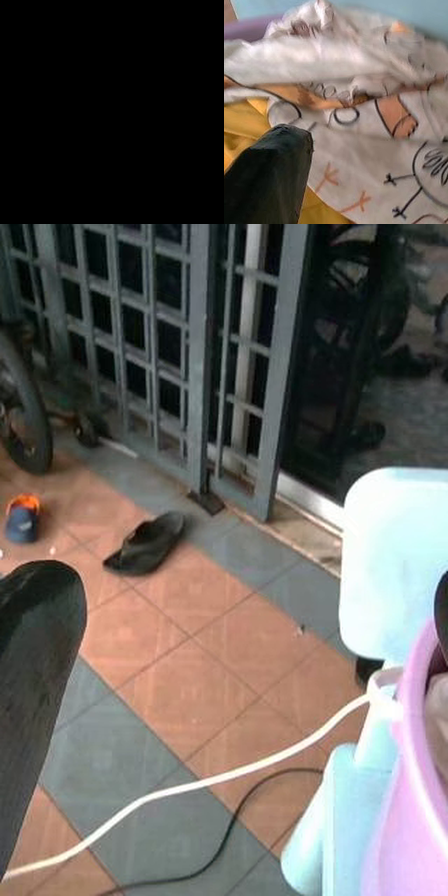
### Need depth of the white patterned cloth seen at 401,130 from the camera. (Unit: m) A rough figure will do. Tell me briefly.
The camera is 0.17 meters from the white patterned cloth seen at 401,130.

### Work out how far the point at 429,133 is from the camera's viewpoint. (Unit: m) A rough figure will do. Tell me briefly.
It's 0.17 meters away.

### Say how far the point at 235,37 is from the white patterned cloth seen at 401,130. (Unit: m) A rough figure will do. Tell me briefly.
0.18 meters

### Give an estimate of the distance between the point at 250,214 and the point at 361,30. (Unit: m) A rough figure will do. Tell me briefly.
0.21 meters

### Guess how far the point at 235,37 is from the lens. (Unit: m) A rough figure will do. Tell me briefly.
Depth: 0.28 meters.

